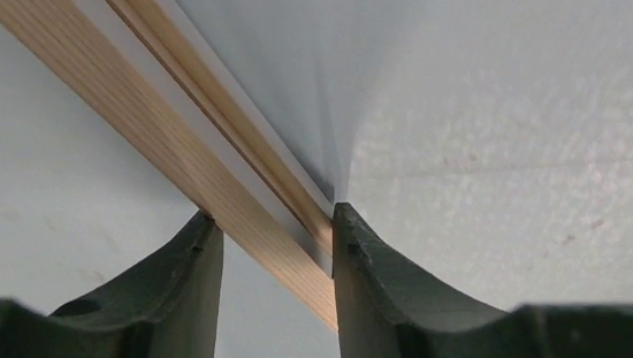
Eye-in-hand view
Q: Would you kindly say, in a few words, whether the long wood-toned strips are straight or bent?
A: They are straight
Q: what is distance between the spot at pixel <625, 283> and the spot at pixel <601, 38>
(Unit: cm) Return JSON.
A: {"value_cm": 12.4}
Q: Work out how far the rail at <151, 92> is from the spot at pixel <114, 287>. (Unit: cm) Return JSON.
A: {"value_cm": 3.9}
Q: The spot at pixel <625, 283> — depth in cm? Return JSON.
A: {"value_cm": 19.7}
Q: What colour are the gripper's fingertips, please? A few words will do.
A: Black or dark grey
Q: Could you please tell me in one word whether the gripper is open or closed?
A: Open
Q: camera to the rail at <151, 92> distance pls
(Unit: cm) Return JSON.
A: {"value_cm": 9.9}
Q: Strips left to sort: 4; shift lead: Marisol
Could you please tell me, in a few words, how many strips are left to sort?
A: 4 strips
